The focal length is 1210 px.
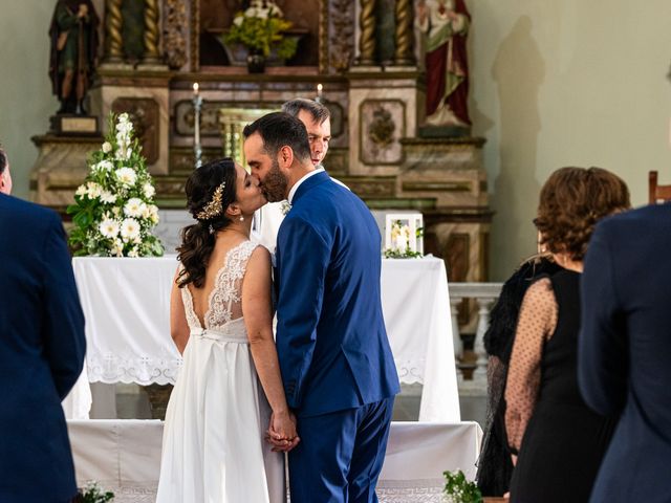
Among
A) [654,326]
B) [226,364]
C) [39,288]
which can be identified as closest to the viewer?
[654,326]

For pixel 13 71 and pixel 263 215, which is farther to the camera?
pixel 13 71

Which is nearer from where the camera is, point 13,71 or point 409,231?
point 409,231

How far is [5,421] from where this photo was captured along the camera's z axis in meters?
2.69

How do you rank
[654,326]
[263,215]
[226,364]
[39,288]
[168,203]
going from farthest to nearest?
[168,203], [263,215], [226,364], [39,288], [654,326]

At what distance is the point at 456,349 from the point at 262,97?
11.9 ft

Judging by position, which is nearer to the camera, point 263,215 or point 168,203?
point 263,215

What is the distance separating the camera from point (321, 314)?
3.57 metres

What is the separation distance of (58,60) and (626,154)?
5.37 metres

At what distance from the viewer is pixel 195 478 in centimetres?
371

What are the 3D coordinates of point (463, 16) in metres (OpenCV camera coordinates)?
(1.23, -2.26, 11.60)

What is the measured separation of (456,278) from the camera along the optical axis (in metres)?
11.4

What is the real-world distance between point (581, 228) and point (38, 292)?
1238 mm

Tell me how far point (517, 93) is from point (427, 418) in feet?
21.6

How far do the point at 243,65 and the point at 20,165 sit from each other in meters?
2.49

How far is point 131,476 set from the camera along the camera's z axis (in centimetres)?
487

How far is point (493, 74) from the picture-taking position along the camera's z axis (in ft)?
41.1

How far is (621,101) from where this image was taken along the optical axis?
1038 cm

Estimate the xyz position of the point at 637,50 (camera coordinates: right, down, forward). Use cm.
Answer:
(254, -168, 1013)

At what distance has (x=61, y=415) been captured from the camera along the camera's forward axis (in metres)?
2.78

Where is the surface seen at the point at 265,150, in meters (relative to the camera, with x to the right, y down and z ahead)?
(-0.21, -0.30, 3.59)

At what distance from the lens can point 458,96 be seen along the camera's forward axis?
1170 centimetres

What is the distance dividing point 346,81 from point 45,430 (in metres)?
9.69
